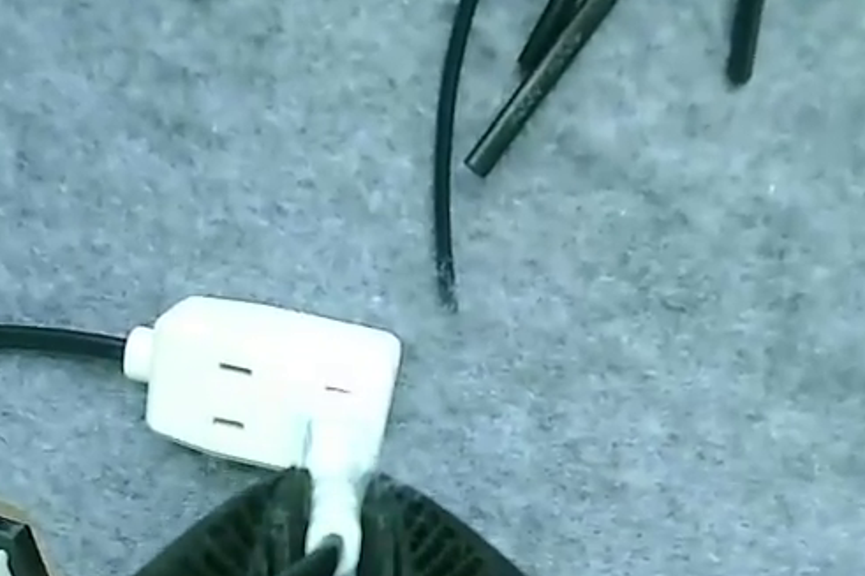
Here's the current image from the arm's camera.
the white outlet socket located at [273, 384], width 1.3 inches
wondering how long the white outlet socket located at [273, 384] is 2.3 inches
Tell me the distance between the camera and the white outlet socket located at [273, 384]. 6.3 inches
